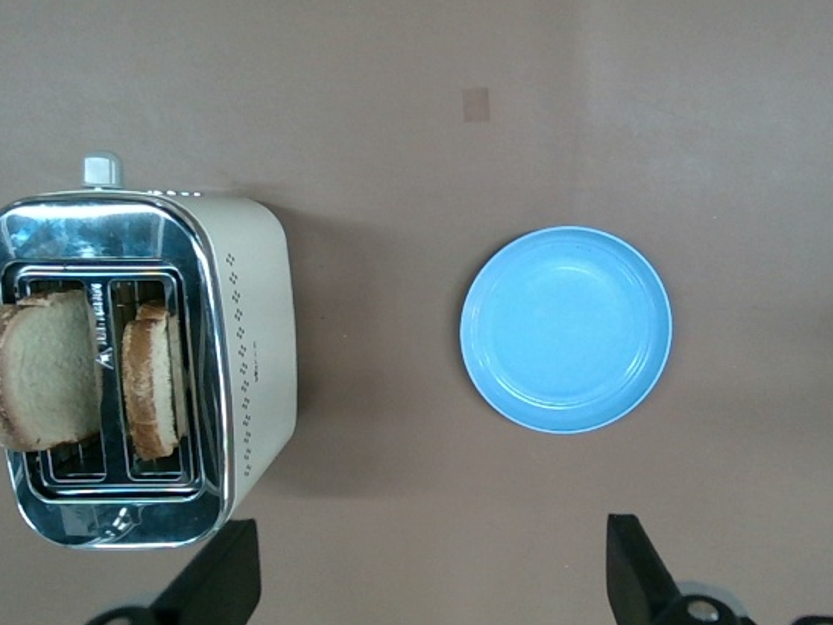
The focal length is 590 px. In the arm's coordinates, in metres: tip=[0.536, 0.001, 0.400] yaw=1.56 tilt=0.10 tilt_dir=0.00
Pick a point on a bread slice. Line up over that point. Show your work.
Bread slice: at (41, 373)
Spot straight below the gripper: (462, 293)
Error right in the picture ≈ -0.261 m
Error up in the picture ≈ -0.013 m
Picture right, in the arm's axes = (cos(yaw), sin(yaw)) = (cos(1.56), sin(1.56)) = (0.011, 1.000)
Picture up, in the arm's axes = (-sin(yaw), cos(yaw)) = (-1.000, 0.011)
Move = error right × picture right + error up × picture up = -0.261 × (0.011, 1.000) + (-0.013) × (-1.000, 0.011) = (0.010, -0.261) m
Goal = tip + move = (0.536, 0.001) + (0.010, -0.261) = (0.546, -0.260) m
Length of the move = √(0.010² + (-0.261)²) = 0.261 m
Lined up to begin with (within 0.02 m)? 0.261 ≥ 0.02, so no
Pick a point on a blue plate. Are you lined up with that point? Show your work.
Blue plate: at (565, 336)
Spot straight below the gripper: (462, 293)
Error right in the picture ≈ 0.098 m
Error up in the picture ≈ -0.043 m
Picture right, in the arm's axes = (cos(yaw), sin(yaw)) = (cos(1.56), sin(1.56)) = (0.011, 1.000)
Picture up, in the arm's axes = (-sin(yaw), cos(yaw)) = (-1.000, 0.011)
Move = error right × picture right + error up × picture up = 0.098 × (0.011, 1.000) + (-0.043) × (-1.000, 0.011) = (0.044, 0.098) m
Goal = tip + move = (0.536, 0.001) + (0.044, 0.098) = (0.580, 0.099) m
Length of the move = √(0.044² + 0.098²) = 0.107 m
Lined up (within 0.02 m)? 0.107 ≥ 0.02, so no
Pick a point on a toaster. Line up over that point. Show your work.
Toaster: at (201, 254)
Spot straight below the gripper: (462, 293)
Error right in the picture ≈ -0.163 m
Error up in the picture ≈ 0.058 m
Picture right, in the arm's axes = (cos(yaw), sin(yaw)) = (cos(1.56), sin(1.56)) = (0.011, 1.000)
Picture up, in the arm's axes = (-sin(yaw), cos(yaw)) = (-1.000, 0.011)
Move = error right × picture right + error up × picture up = -0.163 × (0.011, 1.000) + 0.058 × (-1.000, 0.011) = (-0.060, -0.162) m
Goal = tip + move = (0.536, 0.001) + (-0.060, -0.162) = (0.476, -0.161) m
Length of the move = √((-0.060)² + (-0.162)²) = 0.173 m
Lined up to begin with (within 0.02 m)? 0.173 ≥ 0.02, so no
